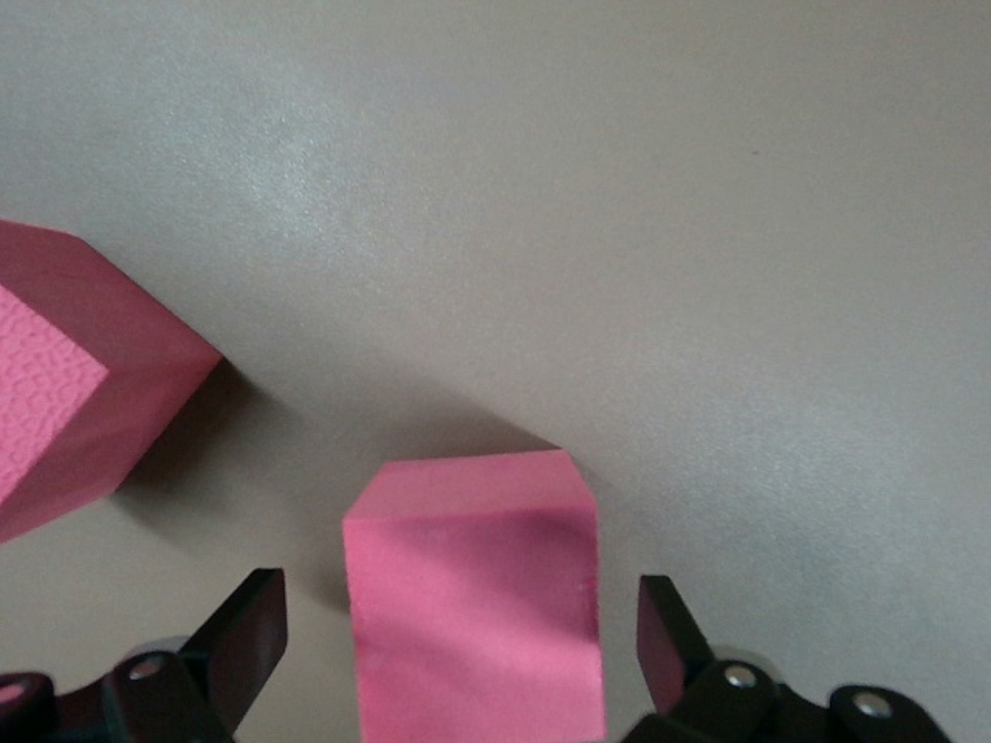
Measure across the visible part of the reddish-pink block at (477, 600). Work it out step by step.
True size ≈ 5.7 cm
Endpoints: (352, 606), (596, 595)
Apparent size = √((596 − 352)² + (606 − 595)²) = 244 px
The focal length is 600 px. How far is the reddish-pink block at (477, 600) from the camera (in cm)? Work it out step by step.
Distance from the camera = focal length × true size ÷ apparent size = 600 × 5.7 ÷ 244 = 14.0 cm
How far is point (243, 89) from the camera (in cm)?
18.4
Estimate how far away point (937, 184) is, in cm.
19.4
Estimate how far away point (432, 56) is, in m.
0.185
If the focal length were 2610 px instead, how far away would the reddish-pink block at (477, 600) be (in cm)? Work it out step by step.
Distance from the camera = focal length × true size ÷ apparent size = 2610 × 5.7 ÷ 244 = 61.0 cm
